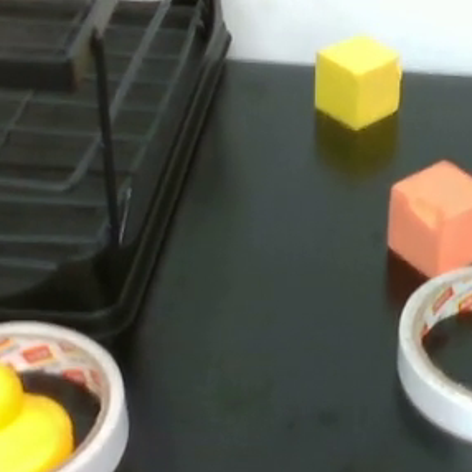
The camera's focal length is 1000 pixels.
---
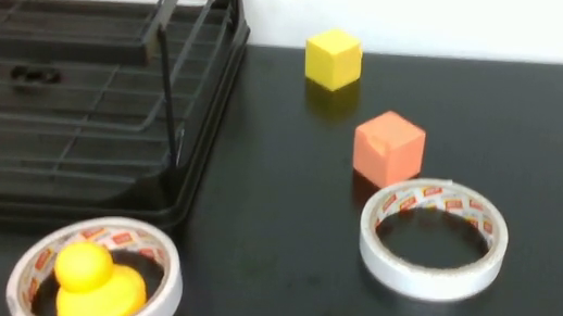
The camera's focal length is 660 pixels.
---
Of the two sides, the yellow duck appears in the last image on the left.
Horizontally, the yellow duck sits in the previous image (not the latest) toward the left.
